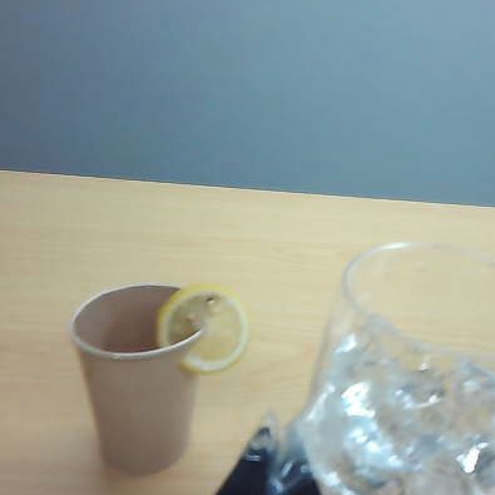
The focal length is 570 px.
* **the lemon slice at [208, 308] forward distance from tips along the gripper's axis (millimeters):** 191
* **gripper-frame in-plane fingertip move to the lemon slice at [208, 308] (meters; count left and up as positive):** [+0.062, -0.118]
